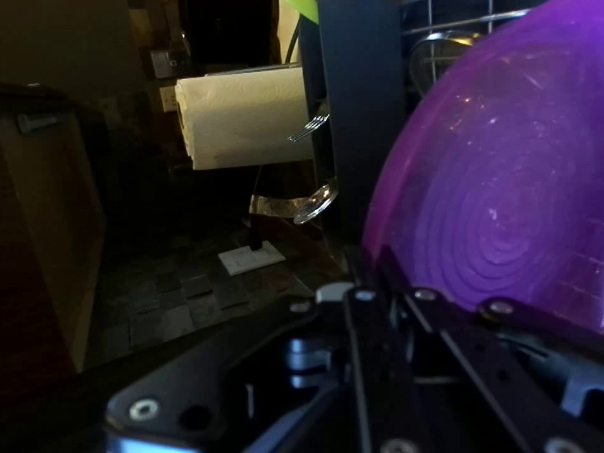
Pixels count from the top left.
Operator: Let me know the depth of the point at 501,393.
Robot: 8.4 cm
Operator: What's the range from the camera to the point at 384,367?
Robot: 9.1 cm
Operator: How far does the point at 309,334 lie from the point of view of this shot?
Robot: 11.9 cm
